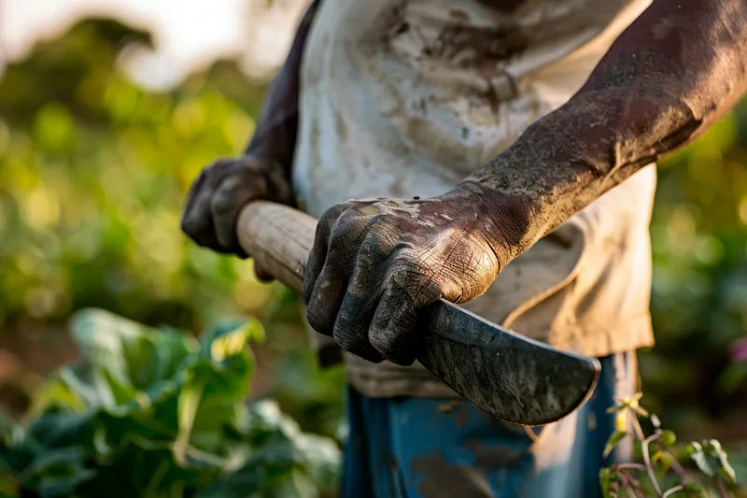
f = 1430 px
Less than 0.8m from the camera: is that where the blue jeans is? No.
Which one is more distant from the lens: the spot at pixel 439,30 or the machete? The spot at pixel 439,30.
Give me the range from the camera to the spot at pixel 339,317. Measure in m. 1.34m.
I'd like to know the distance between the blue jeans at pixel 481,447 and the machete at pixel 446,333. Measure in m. 0.41m.
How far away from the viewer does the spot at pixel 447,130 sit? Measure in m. 1.62m.
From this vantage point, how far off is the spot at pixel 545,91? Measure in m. 1.62m.
